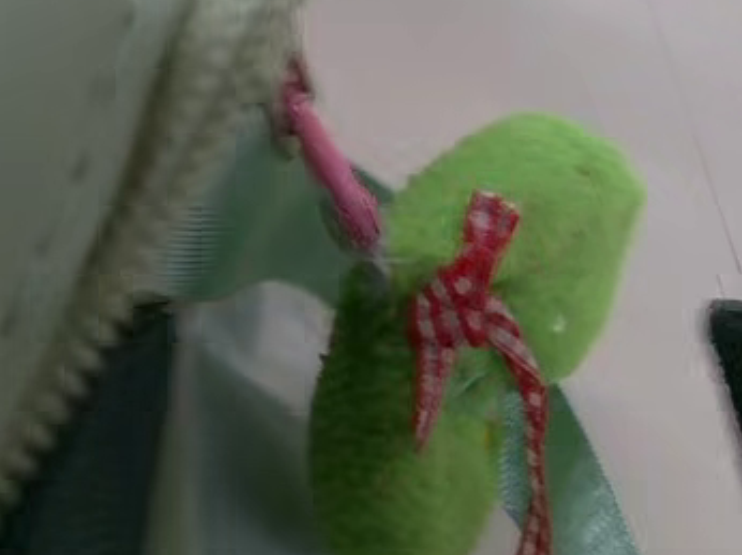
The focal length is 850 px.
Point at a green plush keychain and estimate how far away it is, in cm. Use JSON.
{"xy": [485, 305], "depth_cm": 10.5}
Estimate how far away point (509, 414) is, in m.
0.114
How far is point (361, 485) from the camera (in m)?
0.114
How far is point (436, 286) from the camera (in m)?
0.104
